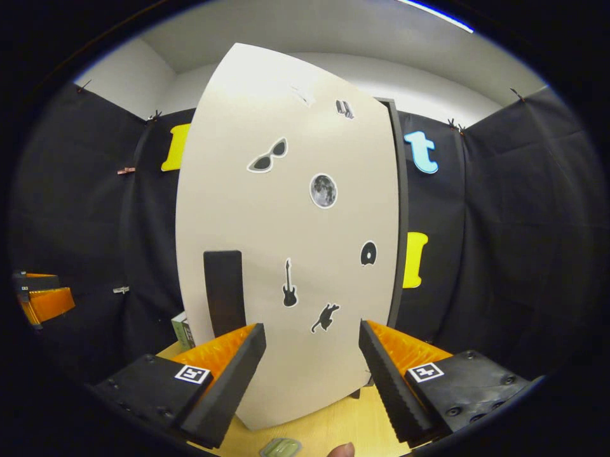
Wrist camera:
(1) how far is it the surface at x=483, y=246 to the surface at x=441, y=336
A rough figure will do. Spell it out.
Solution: Seventy-three centimetres.
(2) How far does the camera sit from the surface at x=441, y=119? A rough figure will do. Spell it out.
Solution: Ninety-seven centimetres.
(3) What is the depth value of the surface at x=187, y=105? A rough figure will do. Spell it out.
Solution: Eighty-eight centimetres.
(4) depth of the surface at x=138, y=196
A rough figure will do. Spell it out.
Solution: Seventy-seven centimetres.
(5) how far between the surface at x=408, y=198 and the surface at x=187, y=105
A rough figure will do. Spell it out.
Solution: One hundred forty-three centimetres.
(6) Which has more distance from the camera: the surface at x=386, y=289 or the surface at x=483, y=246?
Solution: The surface at x=483, y=246.
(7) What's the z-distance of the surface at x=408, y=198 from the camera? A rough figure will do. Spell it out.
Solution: Ninety-three centimetres.
